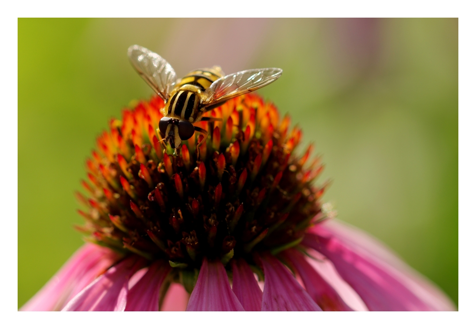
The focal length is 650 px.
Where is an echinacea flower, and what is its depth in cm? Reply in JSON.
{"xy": [221, 227], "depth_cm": 7.9}
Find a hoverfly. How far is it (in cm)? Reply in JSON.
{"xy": [193, 91], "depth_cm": 8.1}
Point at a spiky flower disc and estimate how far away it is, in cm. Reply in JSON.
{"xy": [201, 186], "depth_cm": 7.9}
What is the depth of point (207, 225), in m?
0.078
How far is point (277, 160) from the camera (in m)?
0.086
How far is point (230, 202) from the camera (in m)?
0.080
